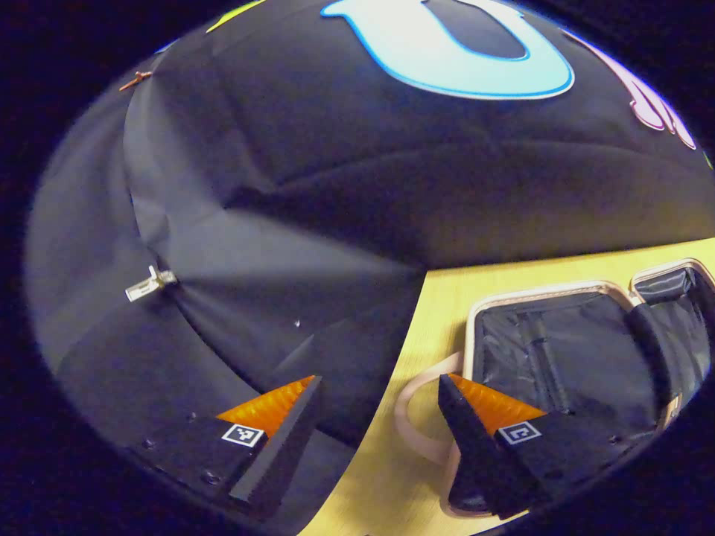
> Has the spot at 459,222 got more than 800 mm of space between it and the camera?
no
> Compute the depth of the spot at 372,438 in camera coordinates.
182 mm
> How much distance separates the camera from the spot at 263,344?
383 mm
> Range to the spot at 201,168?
297 mm
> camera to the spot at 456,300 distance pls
357 mm
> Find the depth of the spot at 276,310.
395 mm
